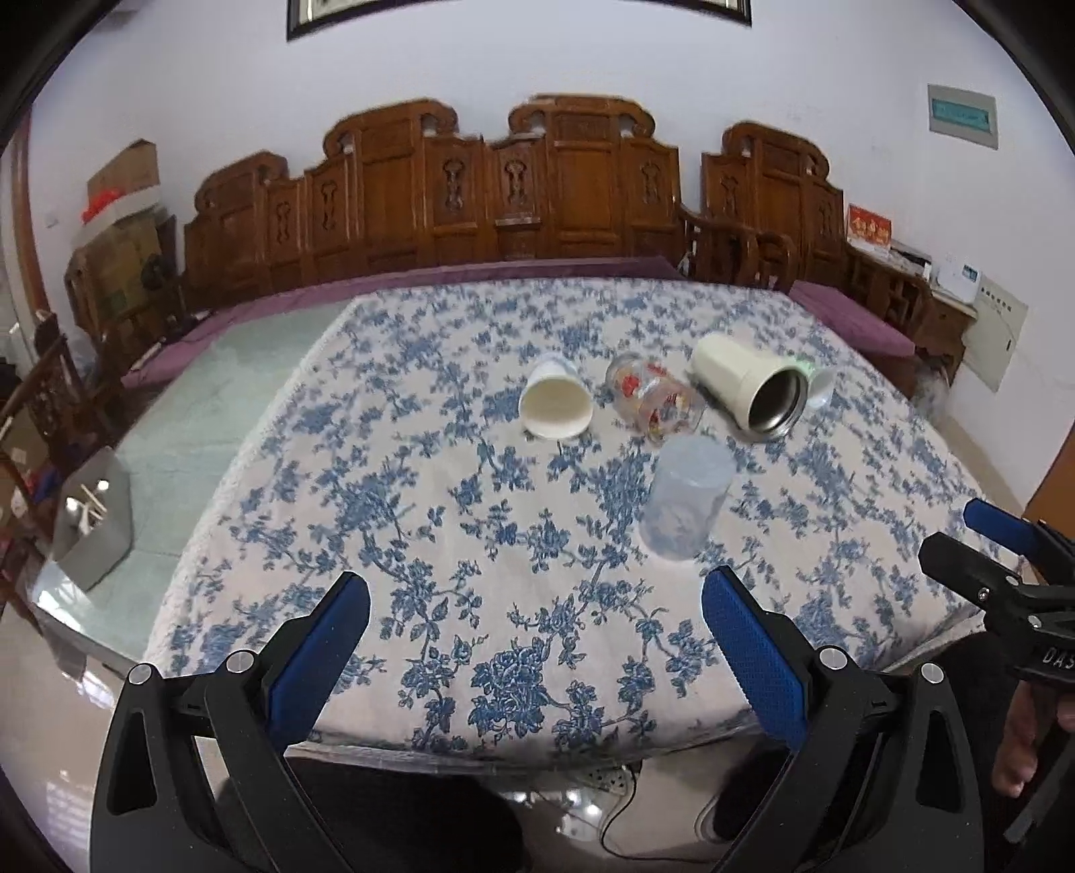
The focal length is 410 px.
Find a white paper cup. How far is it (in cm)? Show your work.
Pixel: (554, 401)
Endpoints: (526, 385), (592, 415)
Apparent size = sqrt((592 - 526)**2 + (415 - 385)**2) = 72 px
Actual size ~ 7.1 cm
Depth = focal length * actual size / apparent size = 410 * 7.1 / 72 = 40.4 cm
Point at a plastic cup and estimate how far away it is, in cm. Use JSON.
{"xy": [696, 468], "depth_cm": 26.3}
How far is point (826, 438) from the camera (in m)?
0.409
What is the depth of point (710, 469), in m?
0.262
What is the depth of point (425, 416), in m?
0.449
